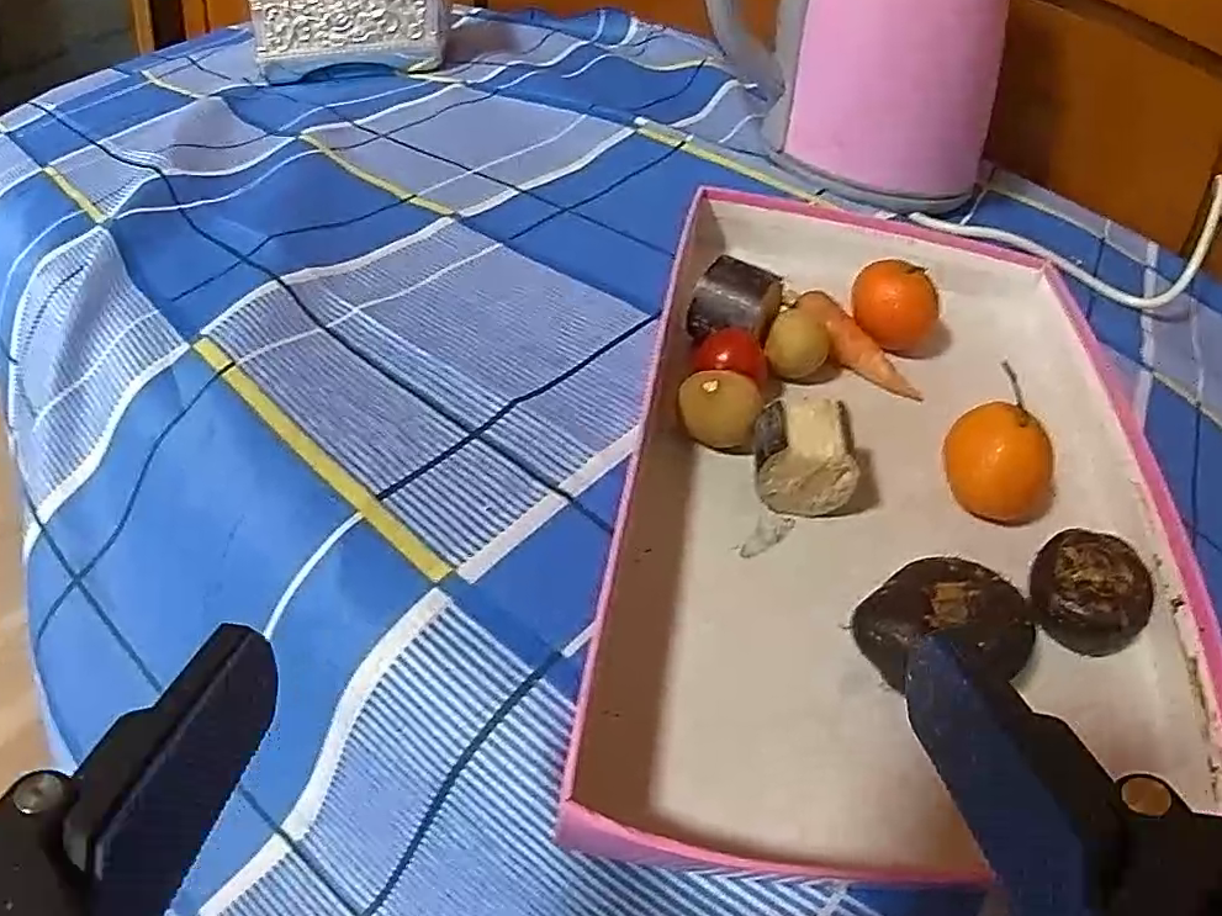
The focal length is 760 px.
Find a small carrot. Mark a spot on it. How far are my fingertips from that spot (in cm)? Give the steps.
Where the fingertips would meet: pixel (588, 603), depth ~ 13.1 cm
Small carrot: pixel (852, 345), depth ~ 28.8 cm
Ahead = object depth - fingertip depth = 28.8 - 13.1 = 15.7 cm
Right of the fingertips ~ 10.5 cm
Down from the fingertips ~ -5.9 cm
Distance = sqrt(ahead**2 + right**2 + down**2) = sqrt(15.7**2 + 10.5**2 + (-5.9)**2) = 19.8 cm
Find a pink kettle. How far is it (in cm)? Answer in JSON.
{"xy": [879, 73], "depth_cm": 37.2}
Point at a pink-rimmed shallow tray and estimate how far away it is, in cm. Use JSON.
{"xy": [735, 730], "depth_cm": 17.9}
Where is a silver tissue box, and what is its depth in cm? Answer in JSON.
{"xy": [318, 11], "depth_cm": 54.6}
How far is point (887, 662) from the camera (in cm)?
17.7
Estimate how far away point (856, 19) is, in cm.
36.0
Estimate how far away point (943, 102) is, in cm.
37.6
